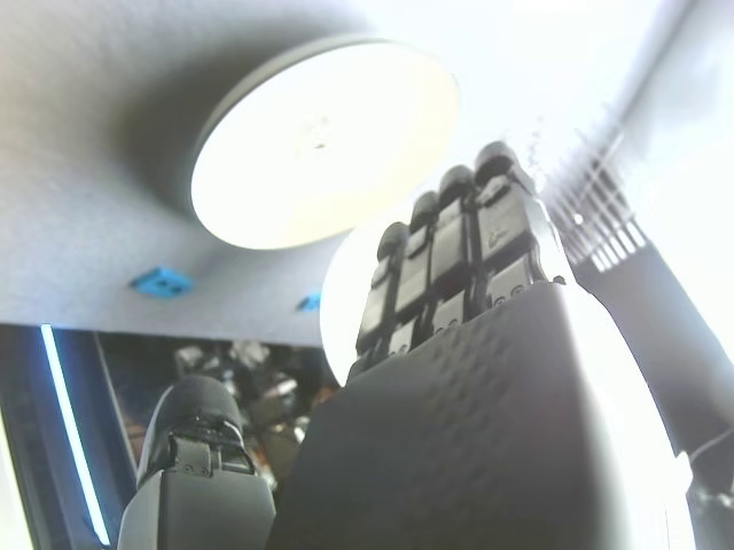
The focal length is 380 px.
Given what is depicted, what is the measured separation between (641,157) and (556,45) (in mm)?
291

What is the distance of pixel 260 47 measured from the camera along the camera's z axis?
0.180 meters

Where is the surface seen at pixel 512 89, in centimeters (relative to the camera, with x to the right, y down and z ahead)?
(9.8, -16.8, 31.1)

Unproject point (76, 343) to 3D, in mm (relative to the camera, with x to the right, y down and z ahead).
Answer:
(-465, 74, 549)

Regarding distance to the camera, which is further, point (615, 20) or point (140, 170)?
point (615, 20)

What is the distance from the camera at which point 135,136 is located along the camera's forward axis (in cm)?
19.0

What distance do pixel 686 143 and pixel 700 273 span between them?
202 millimetres

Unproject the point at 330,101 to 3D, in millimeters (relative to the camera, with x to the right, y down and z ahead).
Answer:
(-38, -117, 230)

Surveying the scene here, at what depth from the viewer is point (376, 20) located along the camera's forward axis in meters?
0.197

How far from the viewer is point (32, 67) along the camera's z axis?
0.142m

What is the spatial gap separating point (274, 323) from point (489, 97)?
1.346ft

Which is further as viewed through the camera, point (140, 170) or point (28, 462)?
point (28, 462)

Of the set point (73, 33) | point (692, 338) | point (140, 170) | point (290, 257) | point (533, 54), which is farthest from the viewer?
point (692, 338)

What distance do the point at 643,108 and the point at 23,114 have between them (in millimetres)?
560

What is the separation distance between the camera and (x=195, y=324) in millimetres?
432

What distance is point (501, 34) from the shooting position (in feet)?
0.819

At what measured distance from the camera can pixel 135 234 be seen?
0.835ft

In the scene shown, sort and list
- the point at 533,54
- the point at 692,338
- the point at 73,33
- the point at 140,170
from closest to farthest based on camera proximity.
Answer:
1. the point at 73,33
2. the point at 140,170
3. the point at 533,54
4. the point at 692,338

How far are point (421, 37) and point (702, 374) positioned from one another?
698mm

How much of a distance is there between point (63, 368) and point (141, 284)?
0.347 m

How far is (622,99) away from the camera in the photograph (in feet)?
1.379

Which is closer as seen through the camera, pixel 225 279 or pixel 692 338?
pixel 225 279

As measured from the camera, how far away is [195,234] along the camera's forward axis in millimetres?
285
